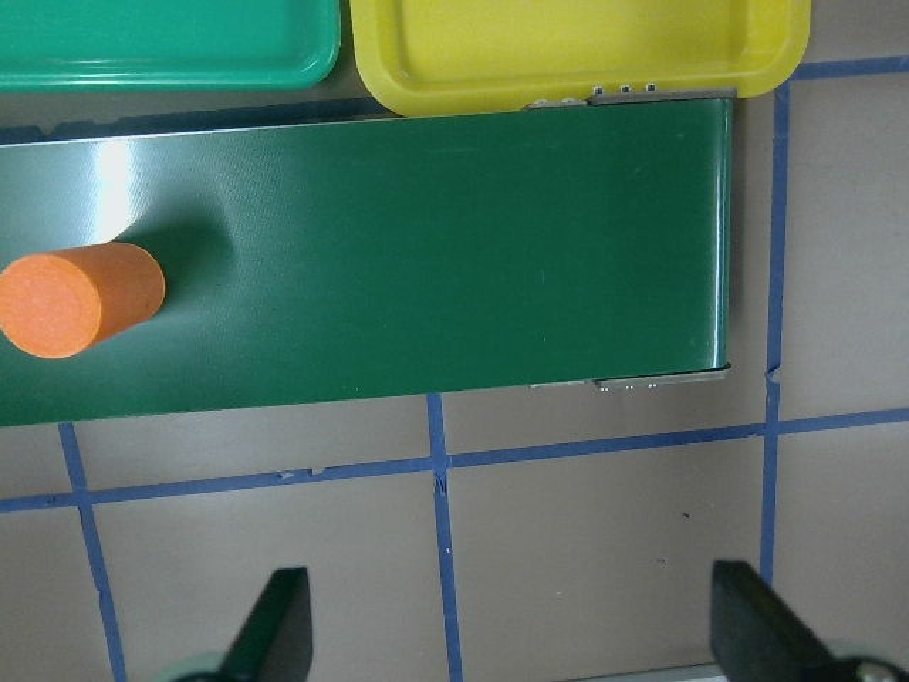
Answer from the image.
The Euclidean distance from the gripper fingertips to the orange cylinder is 22.6 cm.
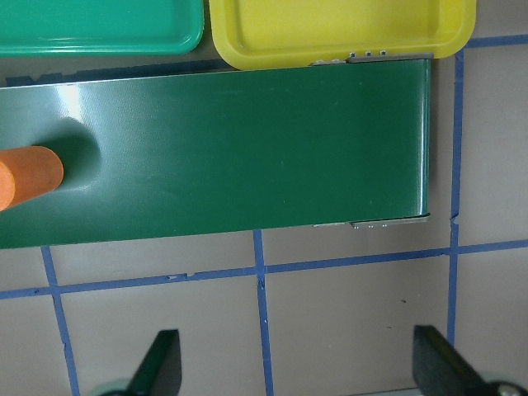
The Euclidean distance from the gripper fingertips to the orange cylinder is 26.3 cm.
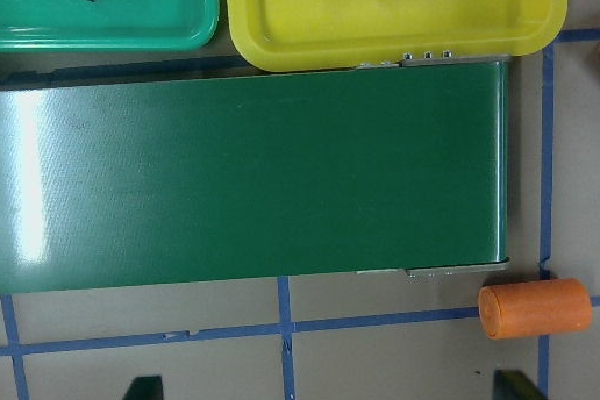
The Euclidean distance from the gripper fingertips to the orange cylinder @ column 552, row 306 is 36.6 cm.
